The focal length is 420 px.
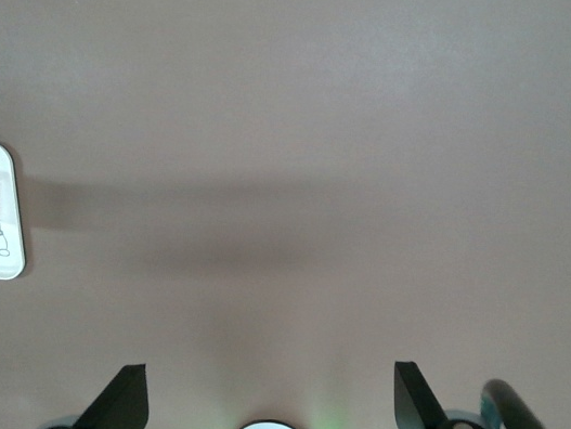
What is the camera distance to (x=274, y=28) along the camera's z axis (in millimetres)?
557

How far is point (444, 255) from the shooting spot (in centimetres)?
60.6

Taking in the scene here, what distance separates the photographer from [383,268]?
0.622 metres

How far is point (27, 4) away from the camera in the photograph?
587mm

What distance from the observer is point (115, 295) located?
0.684 meters

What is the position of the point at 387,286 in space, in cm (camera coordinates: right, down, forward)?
(15.4, 10.9, 62.8)

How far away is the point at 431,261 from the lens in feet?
2.004

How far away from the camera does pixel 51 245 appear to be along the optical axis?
674mm

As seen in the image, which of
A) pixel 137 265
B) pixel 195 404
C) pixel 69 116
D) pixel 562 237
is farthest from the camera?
pixel 195 404

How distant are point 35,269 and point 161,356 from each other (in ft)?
0.821

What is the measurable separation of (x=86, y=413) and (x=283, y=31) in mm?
534

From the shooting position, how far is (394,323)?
2.104 ft

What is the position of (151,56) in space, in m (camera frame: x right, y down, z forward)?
(-0.185, -0.218, 0.584)

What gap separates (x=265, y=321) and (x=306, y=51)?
0.405 meters

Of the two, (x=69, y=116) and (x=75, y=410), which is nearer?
(x=69, y=116)

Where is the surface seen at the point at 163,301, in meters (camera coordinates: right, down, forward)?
(-0.196, 0.140, 0.677)

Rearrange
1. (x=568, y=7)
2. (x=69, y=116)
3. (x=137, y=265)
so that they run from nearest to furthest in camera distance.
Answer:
(x=568, y=7)
(x=69, y=116)
(x=137, y=265)

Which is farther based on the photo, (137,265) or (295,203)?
(137,265)

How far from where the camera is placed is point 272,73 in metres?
0.571

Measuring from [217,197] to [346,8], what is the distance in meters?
0.313

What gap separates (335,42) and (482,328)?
47.2 cm

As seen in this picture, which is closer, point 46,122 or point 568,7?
point 568,7

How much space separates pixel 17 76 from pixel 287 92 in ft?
1.287
